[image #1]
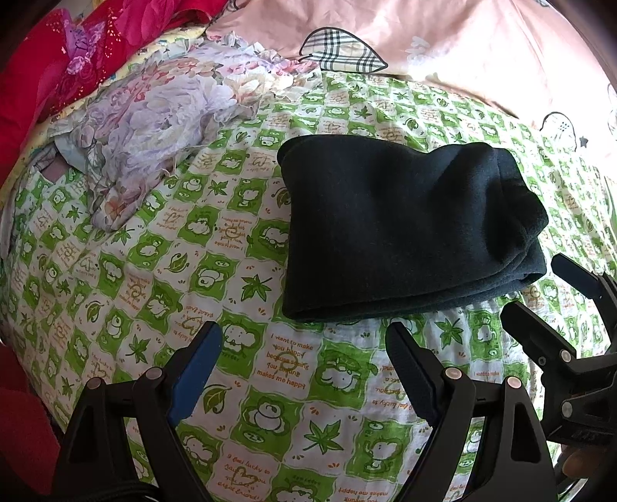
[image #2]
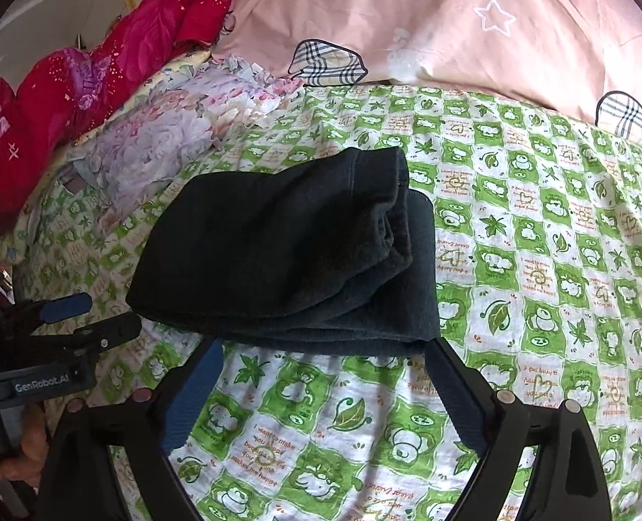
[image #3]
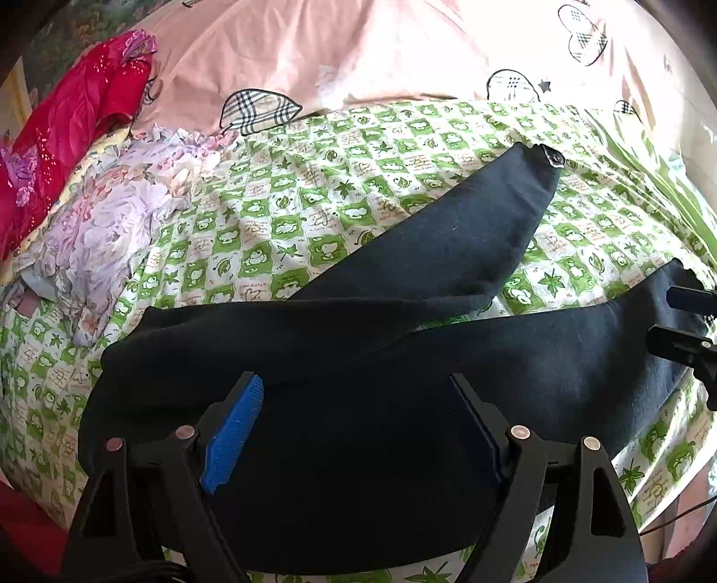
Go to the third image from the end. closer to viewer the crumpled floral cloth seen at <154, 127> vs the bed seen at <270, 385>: The bed
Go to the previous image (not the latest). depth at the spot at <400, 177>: 16.2 cm
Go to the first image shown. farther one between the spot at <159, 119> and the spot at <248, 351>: The spot at <159, 119>
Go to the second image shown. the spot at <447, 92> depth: 31.3 cm
